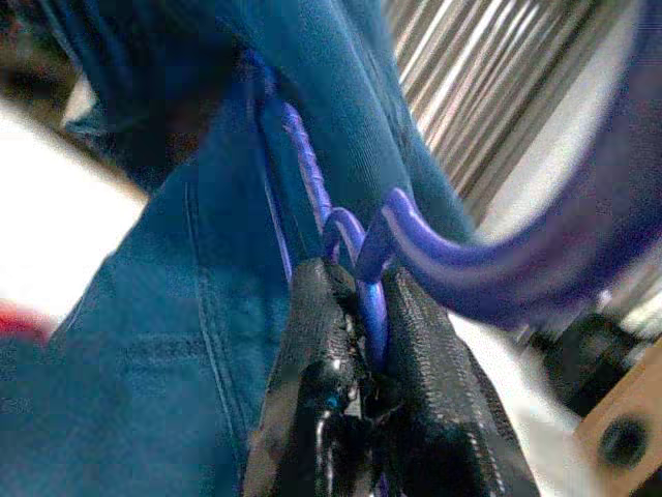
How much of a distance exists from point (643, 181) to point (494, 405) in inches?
1.46

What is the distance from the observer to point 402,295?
7.1cm

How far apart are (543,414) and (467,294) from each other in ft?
3.178

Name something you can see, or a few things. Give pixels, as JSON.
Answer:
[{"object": "blue garment", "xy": [207, 312]}, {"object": "blue-purple hanger", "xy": [497, 269]}]

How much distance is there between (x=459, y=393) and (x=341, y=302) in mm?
22

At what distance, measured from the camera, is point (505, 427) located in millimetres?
62

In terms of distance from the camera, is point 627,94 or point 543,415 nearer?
point 627,94

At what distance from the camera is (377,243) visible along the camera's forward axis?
6.9 cm

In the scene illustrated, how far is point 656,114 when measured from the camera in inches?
2.08

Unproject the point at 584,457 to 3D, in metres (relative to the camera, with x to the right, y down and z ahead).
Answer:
(0.487, 0.402, 0.800)

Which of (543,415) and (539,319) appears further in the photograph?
(543,415)

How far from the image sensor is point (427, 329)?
0.066 metres

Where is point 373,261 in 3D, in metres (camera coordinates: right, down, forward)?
(0.007, 0.002, 0.072)

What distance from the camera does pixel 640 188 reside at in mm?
54

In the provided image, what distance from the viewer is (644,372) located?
789 millimetres

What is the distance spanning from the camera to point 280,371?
0.061 metres

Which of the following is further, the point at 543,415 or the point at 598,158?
the point at 543,415

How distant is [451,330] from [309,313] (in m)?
0.024
